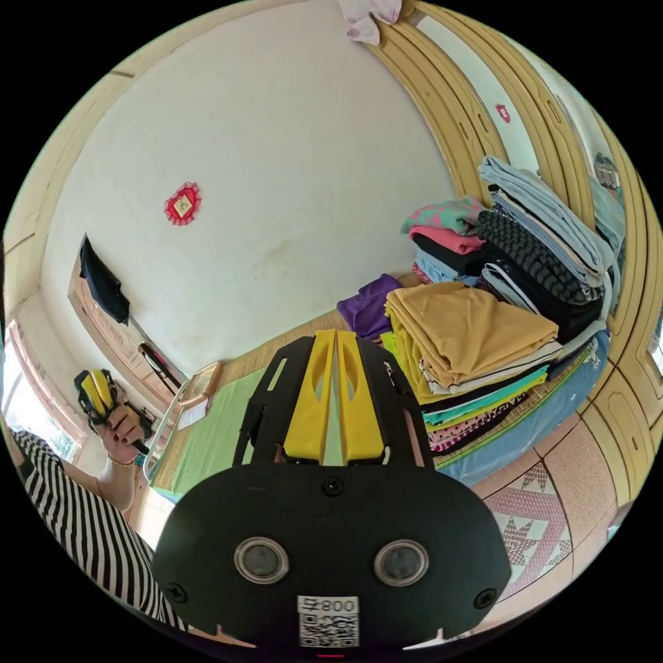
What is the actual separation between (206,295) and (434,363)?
4.864 ft

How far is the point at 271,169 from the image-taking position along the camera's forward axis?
2.774ft

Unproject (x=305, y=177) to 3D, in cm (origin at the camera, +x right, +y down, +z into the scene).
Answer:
(-16.3, -92.5, 89.6)

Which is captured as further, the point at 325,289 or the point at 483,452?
the point at 325,289

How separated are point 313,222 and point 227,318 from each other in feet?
3.07

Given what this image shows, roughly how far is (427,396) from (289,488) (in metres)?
0.38

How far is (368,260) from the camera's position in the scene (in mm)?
1201

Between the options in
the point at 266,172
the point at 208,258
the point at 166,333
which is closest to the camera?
the point at 266,172

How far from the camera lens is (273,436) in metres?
0.06

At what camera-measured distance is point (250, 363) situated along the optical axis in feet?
4.45

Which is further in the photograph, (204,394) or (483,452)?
(204,394)

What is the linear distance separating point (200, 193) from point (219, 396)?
4.555 feet

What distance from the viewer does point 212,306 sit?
128.2cm

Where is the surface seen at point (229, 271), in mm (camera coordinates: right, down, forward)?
(-710, -439, 1163)

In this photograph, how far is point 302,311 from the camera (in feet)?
4.51

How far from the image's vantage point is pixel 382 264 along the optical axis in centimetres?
122.3

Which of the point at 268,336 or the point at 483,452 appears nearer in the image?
the point at 483,452

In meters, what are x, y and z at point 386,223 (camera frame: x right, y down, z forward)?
(0.335, -0.712, 1.071)

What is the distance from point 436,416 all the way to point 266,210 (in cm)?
128.5

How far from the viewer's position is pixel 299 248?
1.13 meters

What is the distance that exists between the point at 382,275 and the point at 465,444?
43.18 inches

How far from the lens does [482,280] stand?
0.62 meters

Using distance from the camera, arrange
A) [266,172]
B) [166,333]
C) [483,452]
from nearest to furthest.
[483,452], [266,172], [166,333]
